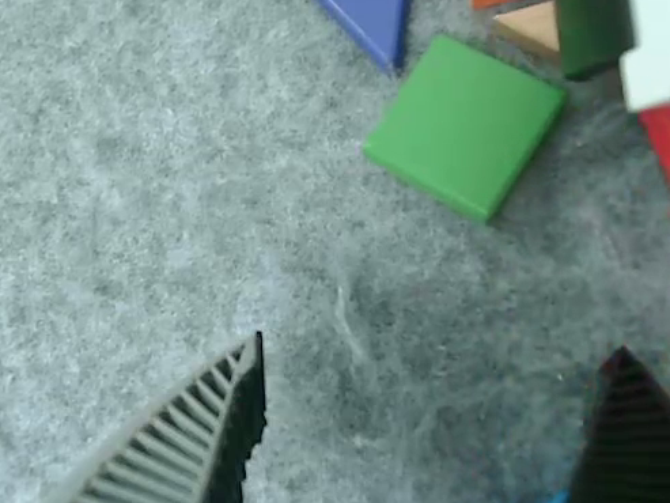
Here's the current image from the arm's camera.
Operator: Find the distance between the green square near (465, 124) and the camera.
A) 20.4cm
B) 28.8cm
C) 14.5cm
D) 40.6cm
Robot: C)
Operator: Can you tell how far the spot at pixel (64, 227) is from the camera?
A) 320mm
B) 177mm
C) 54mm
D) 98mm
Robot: B)
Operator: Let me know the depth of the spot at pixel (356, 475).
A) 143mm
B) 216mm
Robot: A)
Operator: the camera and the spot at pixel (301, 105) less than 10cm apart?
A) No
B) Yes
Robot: A)
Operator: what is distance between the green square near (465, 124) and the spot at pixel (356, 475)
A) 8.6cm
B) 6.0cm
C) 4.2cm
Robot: A)
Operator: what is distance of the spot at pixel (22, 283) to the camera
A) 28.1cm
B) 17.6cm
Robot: B)
